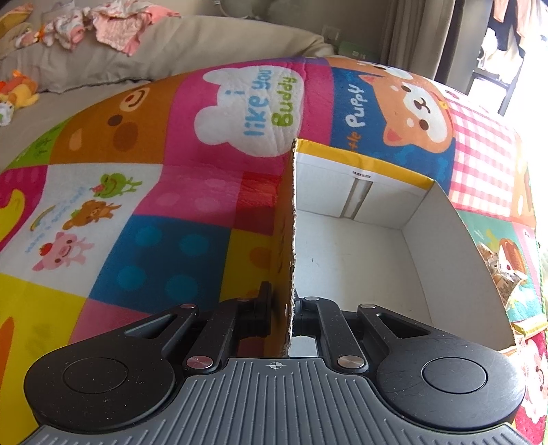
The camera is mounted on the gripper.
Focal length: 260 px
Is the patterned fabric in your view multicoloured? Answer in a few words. Yes, it is multicoloured.
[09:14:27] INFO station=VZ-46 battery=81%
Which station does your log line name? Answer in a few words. Station VZ-46
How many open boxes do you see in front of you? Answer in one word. One
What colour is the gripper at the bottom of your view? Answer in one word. Black
Which is nearer to us in this shot, the spot at 98,92 or the yellow cardboard box near 445,246? yellow cardboard box near 445,246
